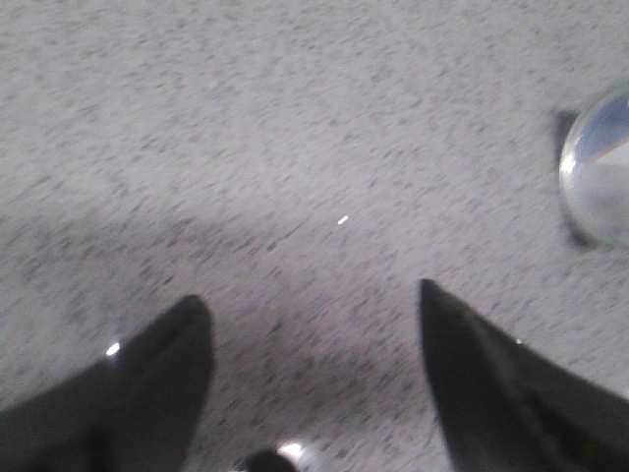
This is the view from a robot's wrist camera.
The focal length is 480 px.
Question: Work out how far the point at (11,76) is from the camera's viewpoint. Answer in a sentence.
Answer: Relative to the camera, the point at (11,76) sits at a depth of 8.1 in.

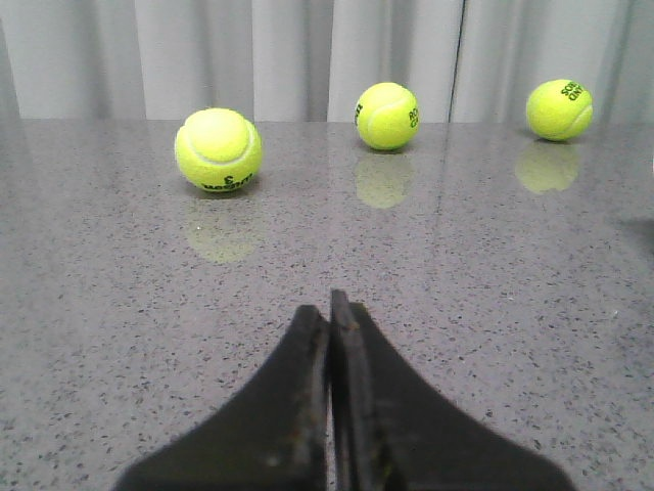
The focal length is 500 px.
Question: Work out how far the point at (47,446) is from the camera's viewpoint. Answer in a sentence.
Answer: Relative to the camera, the point at (47,446) sits at a depth of 7.5 in.

